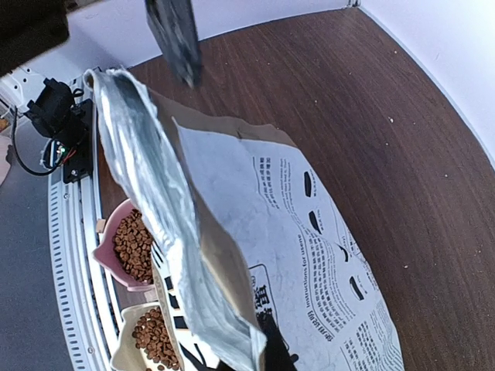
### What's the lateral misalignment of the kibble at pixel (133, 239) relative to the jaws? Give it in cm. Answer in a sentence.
Compared with the fingertips, the kibble at pixel (133, 239) sits off to the side by 15.7 cm to the left.

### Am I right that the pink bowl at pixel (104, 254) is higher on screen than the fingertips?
Yes.

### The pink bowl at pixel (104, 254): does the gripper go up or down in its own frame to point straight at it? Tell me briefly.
Move the gripper down.

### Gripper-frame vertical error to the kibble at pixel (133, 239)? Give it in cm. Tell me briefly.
It's 10.7 cm down in the gripper's frame.

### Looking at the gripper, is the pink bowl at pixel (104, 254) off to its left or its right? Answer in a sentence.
With the gripper as reference, the pink bowl sits to the left.

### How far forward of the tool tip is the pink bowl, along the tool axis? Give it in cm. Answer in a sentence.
The forward distance from the fingertips along the tool axis to the pink bowl is 17.5 cm.

